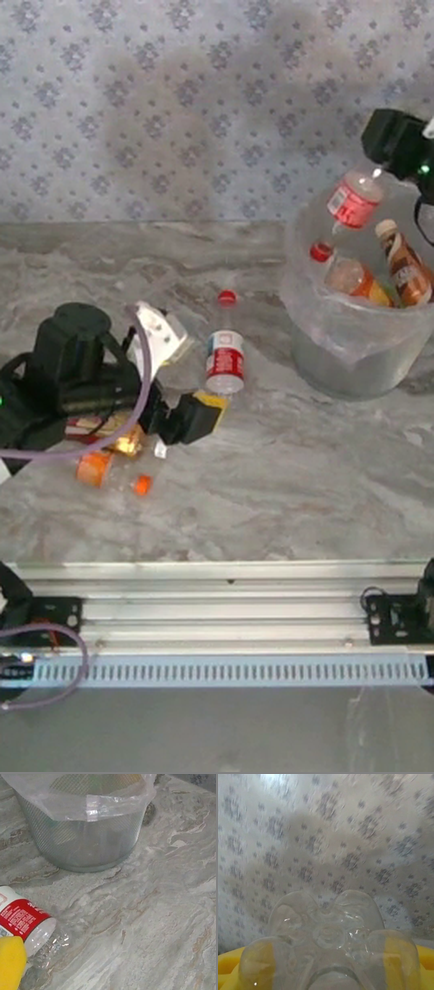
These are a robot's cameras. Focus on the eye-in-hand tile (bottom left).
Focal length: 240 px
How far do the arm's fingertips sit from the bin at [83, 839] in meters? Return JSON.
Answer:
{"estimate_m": 0.285}
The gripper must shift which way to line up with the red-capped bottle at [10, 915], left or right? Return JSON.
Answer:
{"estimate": "left"}
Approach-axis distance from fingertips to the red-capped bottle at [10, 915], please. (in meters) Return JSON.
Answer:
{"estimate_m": 0.181}
